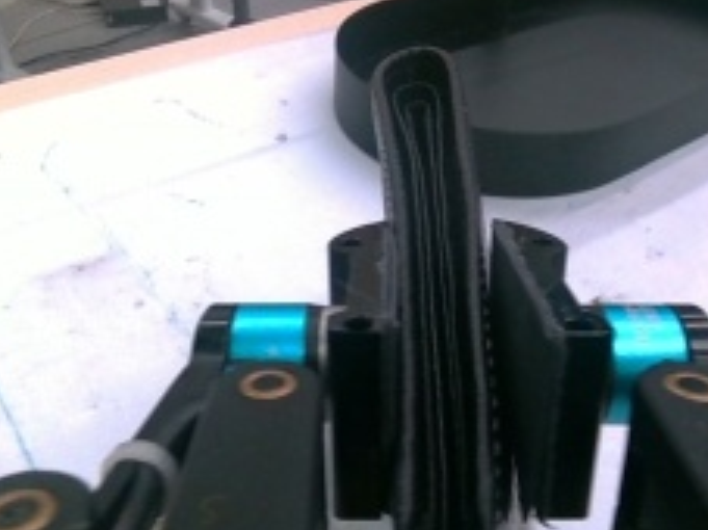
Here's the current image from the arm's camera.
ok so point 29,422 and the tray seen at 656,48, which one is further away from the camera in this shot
The tray seen at 656,48
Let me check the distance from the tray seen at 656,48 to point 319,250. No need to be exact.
28 centimeters
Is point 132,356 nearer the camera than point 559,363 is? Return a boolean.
False
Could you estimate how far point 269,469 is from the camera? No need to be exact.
6 centimeters
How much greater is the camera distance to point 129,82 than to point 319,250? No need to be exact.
10 centimeters
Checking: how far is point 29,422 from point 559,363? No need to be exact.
16 centimeters
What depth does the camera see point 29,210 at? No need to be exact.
26 centimeters
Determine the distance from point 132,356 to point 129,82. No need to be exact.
19 centimeters
